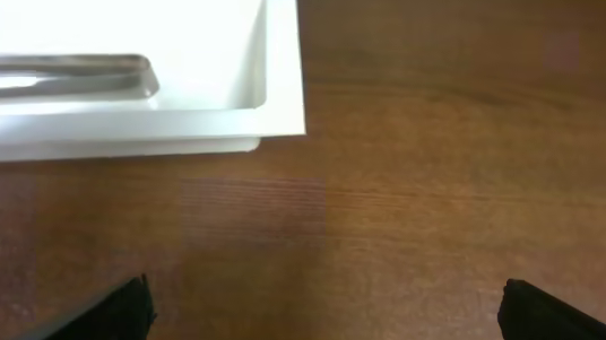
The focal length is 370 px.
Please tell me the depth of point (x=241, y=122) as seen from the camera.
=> ~17.4 centimetres
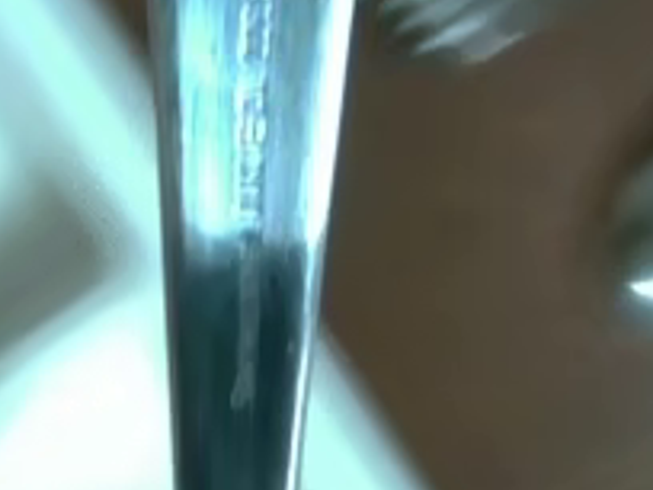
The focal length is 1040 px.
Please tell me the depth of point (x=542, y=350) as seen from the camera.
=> ~23.2 centimetres
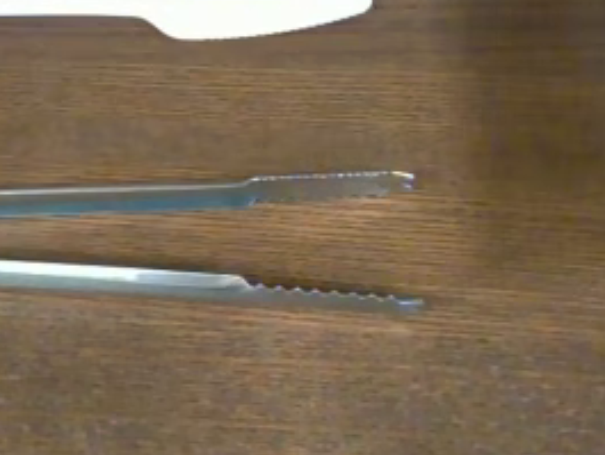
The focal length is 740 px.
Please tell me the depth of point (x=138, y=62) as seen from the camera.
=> ~26.0 centimetres
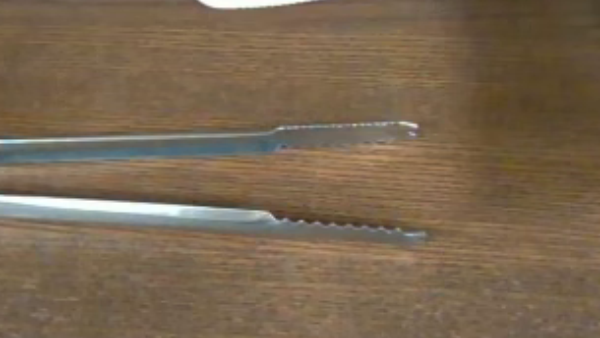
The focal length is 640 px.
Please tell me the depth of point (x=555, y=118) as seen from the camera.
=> ~23.1 centimetres
